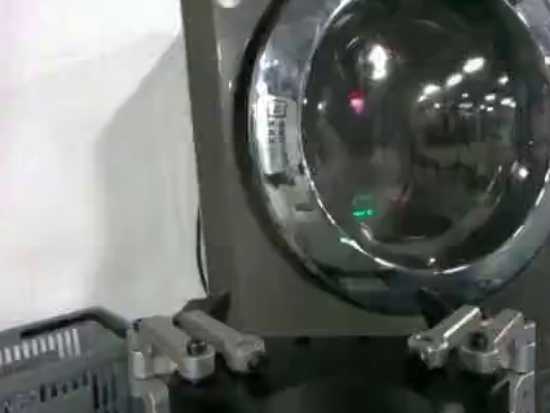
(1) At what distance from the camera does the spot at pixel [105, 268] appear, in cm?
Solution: 120.1cm
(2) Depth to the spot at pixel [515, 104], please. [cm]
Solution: 67.0cm
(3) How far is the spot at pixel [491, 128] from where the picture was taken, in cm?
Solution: 67.9cm
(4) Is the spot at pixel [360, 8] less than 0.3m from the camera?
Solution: no
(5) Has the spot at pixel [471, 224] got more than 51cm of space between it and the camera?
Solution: yes
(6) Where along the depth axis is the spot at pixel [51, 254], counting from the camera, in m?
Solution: 1.180m
